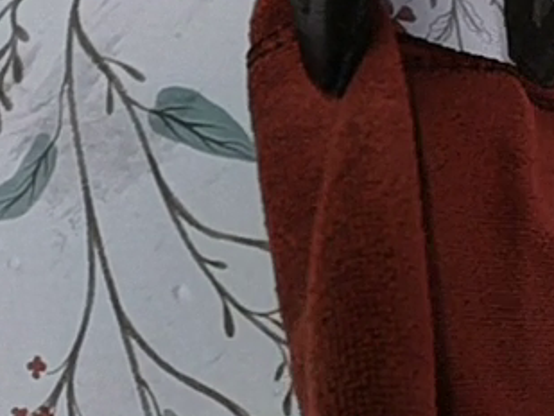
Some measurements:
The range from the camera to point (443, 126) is 14.6 cm.
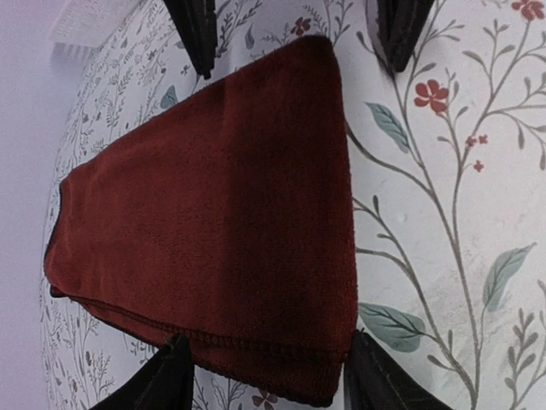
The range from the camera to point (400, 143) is 10.3 cm.
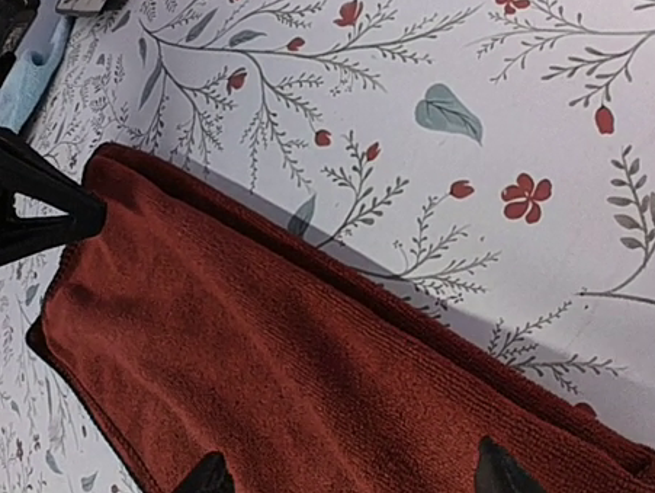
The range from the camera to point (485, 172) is 15.9 cm.
